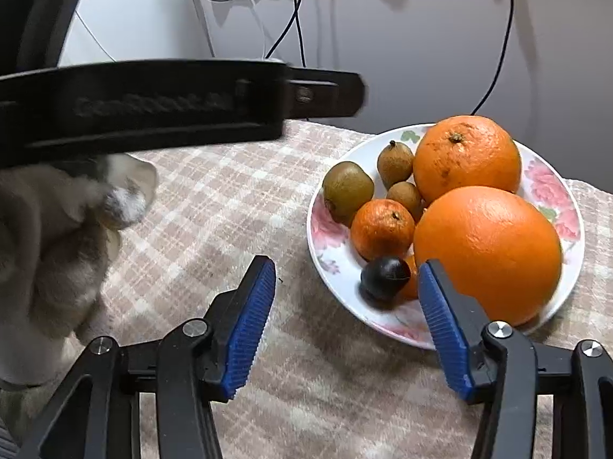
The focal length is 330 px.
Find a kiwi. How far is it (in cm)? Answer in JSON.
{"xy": [348, 183], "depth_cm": 19.8}
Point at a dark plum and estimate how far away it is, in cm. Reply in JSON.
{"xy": [385, 277], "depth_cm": 16.0}
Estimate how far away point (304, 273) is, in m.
0.21
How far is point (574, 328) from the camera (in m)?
0.15
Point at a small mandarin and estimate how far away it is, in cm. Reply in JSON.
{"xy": [383, 230], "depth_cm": 18.3}
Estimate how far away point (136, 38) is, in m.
0.40
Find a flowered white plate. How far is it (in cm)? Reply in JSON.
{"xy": [570, 213], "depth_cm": 17.6}
